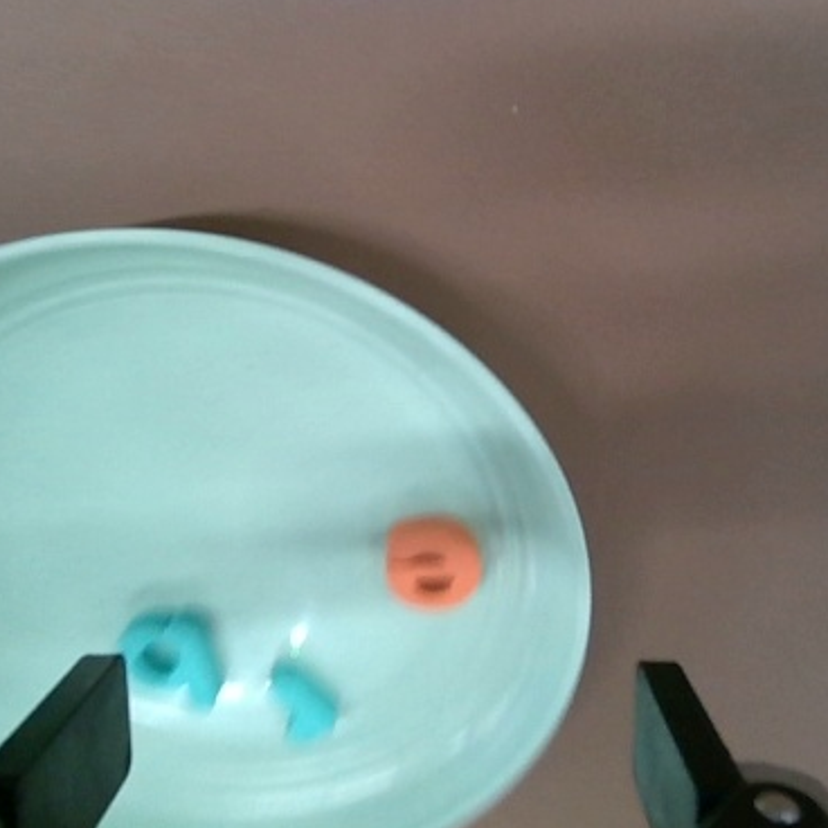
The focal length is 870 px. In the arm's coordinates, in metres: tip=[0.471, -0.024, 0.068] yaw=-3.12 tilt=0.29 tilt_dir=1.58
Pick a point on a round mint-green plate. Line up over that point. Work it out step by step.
Round mint-green plate: at (77, 433)
Spot straight below the gripper: (401, 499)
Error right in the picture ≈ -0.080 m
Error up in the picture ≈ 0.021 m
Picture right, in the arm's axes = (cos(yaw), sin(yaw)) = (cos(-3.12), sin(-3.12)) = (-1.000, -0.022)
Picture up, in the arm's axes = (-sin(yaw), cos(yaw)) = (0.022, -1.000)
Move = error right × picture right + error up × picture up = -0.080 × (-1.000, -0.022) + 0.021 × (0.022, -1.000) = (0.080, -0.019) m
Target = tip + move = (0.471, -0.024) + (0.080, -0.019) = (0.551, -0.043) m
Length of the move = √(0.080² + (-0.019)²) = 0.082 m
Lined up before the move (within 0.02 m)? 0.082 ≥ 0.02, so no
